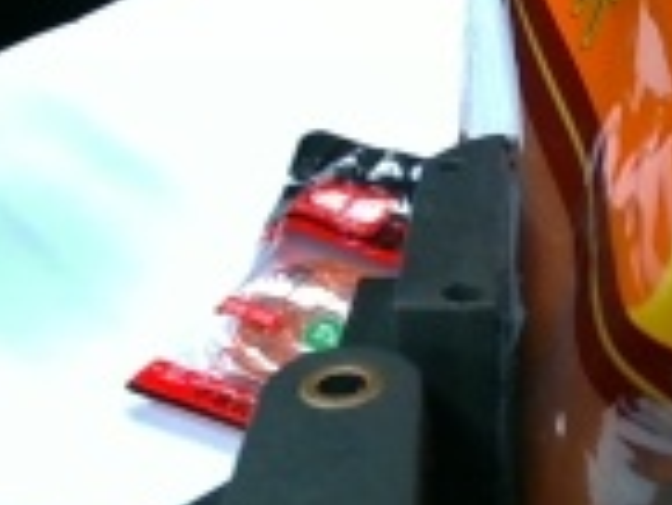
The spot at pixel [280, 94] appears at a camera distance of 54.6 cm.
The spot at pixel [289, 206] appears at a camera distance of 45.5 cm.
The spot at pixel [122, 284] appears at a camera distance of 46.0 cm.
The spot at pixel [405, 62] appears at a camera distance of 55.1 cm.
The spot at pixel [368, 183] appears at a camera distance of 45.6 cm.
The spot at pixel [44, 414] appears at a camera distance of 41.2 cm.
